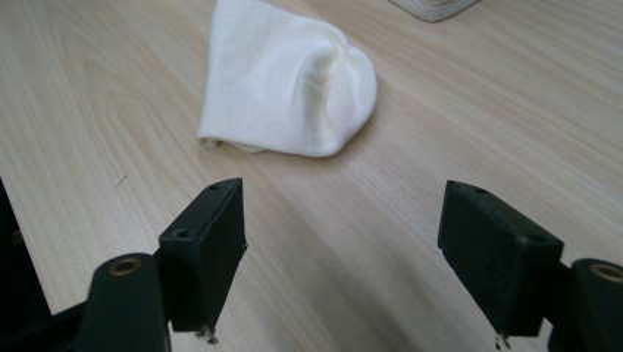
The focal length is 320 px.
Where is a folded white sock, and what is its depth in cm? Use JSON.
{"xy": [284, 81], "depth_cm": 15.6}
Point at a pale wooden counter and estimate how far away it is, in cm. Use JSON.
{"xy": [110, 110], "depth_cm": 18.2}
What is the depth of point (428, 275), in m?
0.125
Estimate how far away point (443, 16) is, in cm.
18.4
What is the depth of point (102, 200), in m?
0.156
